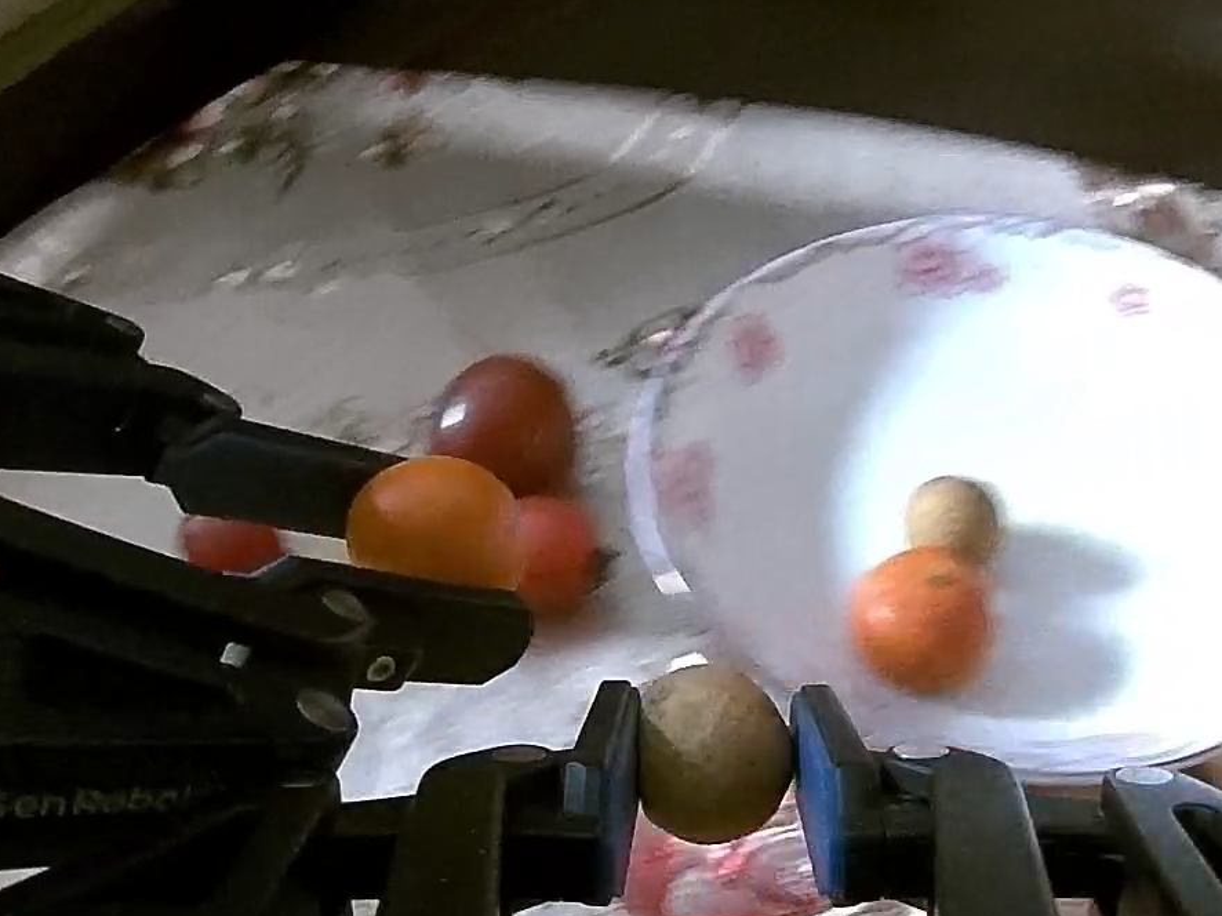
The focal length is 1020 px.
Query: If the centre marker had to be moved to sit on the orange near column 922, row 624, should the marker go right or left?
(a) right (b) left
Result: (a)
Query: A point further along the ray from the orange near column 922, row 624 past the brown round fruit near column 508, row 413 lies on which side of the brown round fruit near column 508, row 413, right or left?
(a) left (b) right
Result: (a)
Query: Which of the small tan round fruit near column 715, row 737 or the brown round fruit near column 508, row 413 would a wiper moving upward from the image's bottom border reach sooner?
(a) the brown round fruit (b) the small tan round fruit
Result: (b)
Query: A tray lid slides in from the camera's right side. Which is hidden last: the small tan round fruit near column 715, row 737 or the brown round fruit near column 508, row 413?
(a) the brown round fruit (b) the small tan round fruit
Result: (a)
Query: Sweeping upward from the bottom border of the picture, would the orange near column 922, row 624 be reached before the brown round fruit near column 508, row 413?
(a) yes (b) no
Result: (a)
